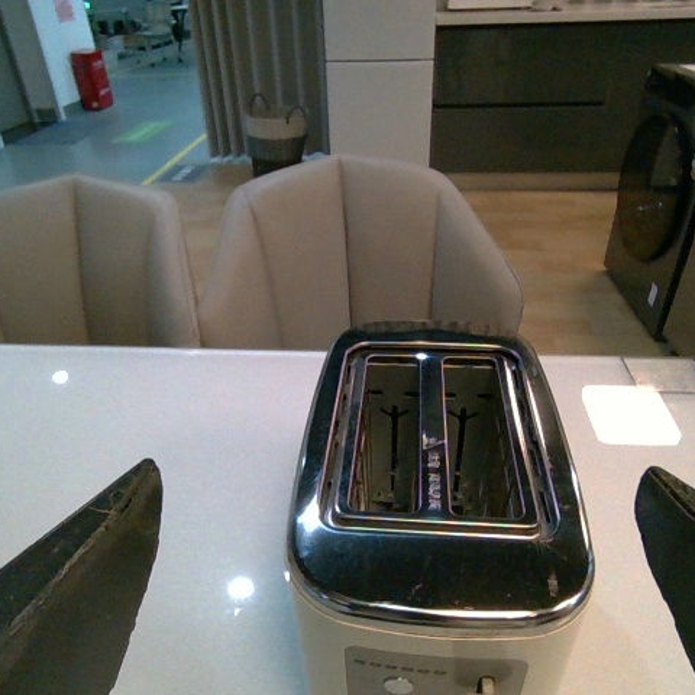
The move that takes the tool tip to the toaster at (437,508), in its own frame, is 3.6 cm right, 14.7 cm down and 14.1 cm forward.
